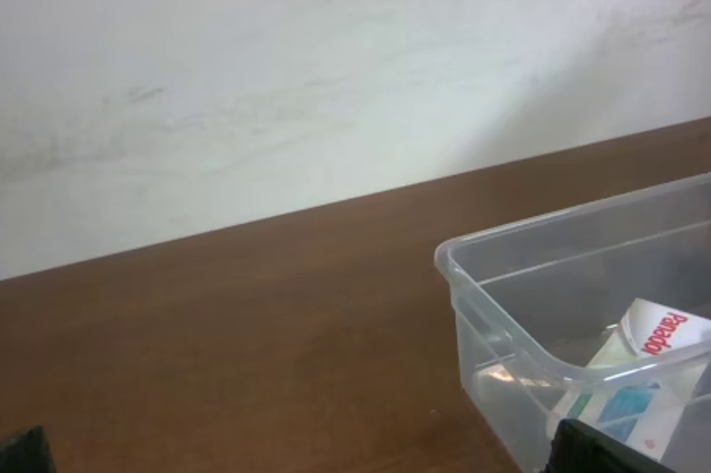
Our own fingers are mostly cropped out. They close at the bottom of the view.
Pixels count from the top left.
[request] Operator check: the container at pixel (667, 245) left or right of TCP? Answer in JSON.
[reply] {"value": "right"}
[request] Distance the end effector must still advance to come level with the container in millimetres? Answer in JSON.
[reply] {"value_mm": 238}
